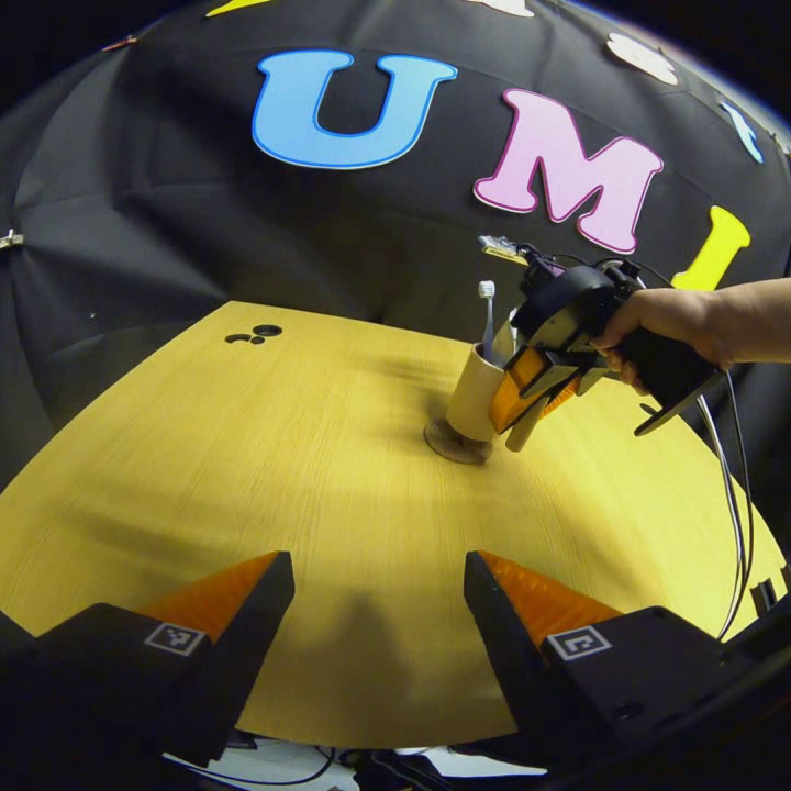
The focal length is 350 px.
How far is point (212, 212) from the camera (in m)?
0.482
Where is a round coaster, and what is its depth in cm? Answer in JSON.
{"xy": [460, 448], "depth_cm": 40.0}
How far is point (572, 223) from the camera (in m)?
0.499
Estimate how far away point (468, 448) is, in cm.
40.3
